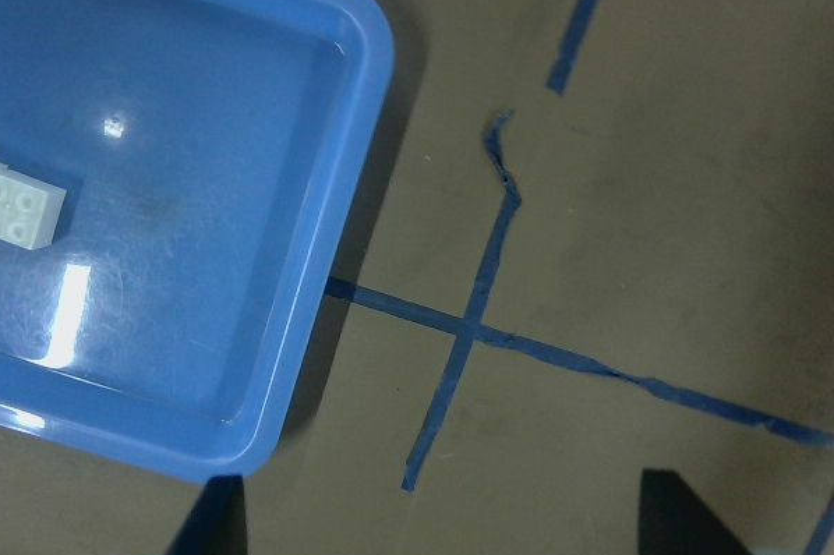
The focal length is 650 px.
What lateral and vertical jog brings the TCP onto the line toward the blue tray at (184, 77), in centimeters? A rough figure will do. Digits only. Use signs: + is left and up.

(12, 13)

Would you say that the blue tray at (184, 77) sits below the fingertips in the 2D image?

no

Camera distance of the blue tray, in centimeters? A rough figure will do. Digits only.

34

